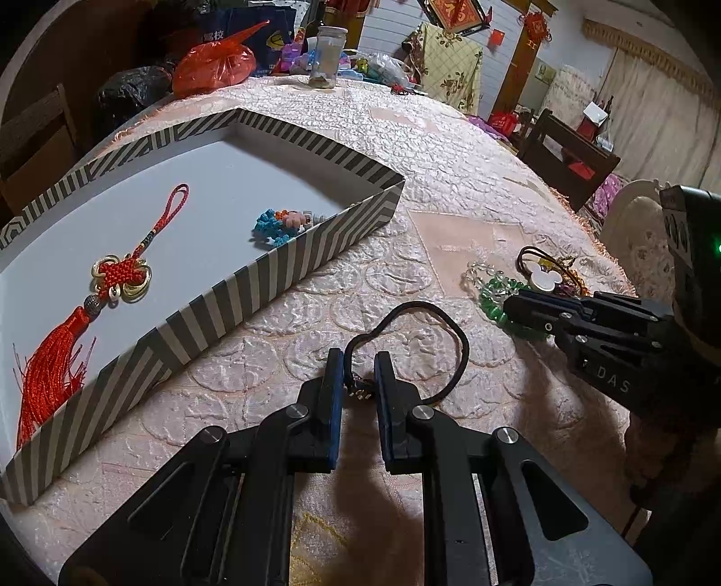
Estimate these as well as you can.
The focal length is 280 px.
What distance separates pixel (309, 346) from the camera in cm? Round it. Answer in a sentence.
The range from the camera to pixel (309, 346) is 13 centimetres.

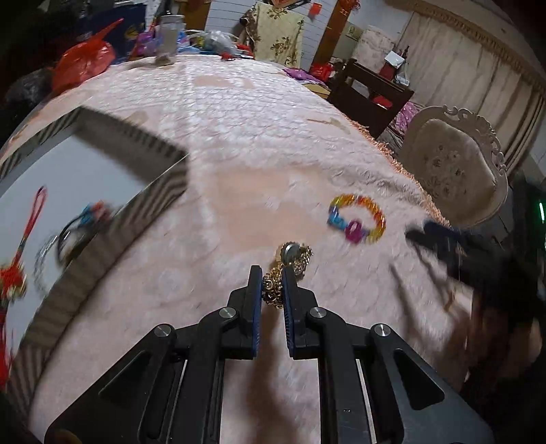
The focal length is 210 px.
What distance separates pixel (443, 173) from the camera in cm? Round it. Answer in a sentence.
The range from the camera to pixel (443, 173) is 57 centimetres.

